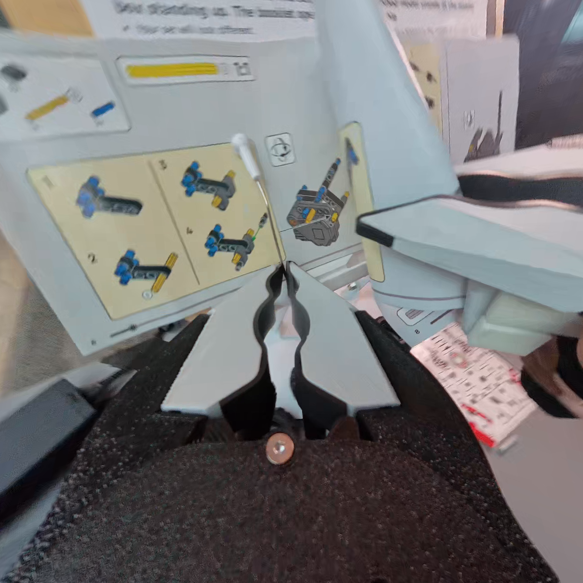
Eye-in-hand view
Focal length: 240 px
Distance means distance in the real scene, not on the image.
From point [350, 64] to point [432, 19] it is 186 mm.
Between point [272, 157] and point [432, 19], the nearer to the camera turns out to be point [272, 157].
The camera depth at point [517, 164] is 85 mm.
